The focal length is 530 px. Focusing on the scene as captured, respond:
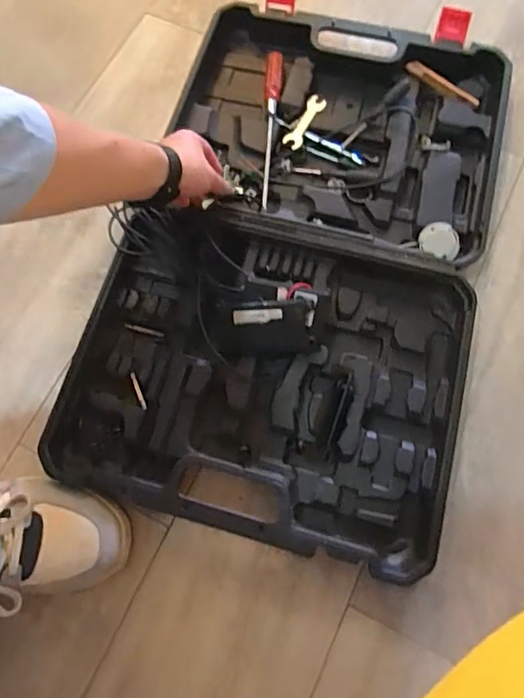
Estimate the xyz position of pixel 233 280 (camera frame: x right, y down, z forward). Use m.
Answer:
(-0.033, -0.081, 0.611)

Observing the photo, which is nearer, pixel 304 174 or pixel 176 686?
pixel 176 686

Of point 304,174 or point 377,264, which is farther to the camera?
point 304,174

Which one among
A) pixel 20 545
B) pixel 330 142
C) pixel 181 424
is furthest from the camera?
pixel 330 142

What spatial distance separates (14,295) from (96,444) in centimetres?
22.3

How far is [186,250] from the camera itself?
24.40 inches

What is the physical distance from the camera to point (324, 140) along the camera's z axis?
2.181 feet

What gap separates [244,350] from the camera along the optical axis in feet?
1.953

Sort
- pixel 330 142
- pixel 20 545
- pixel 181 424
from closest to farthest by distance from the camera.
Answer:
pixel 20 545
pixel 181 424
pixel 330 142

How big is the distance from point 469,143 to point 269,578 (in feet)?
1.881

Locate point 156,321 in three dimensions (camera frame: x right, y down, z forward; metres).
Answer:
(-0.125, -0.035, 0.633)

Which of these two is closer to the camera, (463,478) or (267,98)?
(463,478)

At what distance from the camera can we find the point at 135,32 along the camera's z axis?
0.762 m

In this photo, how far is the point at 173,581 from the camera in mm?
582

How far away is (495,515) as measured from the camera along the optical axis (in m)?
0.571

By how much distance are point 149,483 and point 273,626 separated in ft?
0.619

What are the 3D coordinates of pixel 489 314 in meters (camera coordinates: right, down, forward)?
(0.273, -0.042, 0.624)

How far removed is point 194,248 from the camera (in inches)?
24.49

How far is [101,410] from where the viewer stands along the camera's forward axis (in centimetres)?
61.3

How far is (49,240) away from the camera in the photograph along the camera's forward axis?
2.221 ft

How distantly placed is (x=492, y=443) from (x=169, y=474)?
351mm

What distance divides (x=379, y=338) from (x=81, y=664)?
1.510 feet

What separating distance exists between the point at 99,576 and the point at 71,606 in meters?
0.067
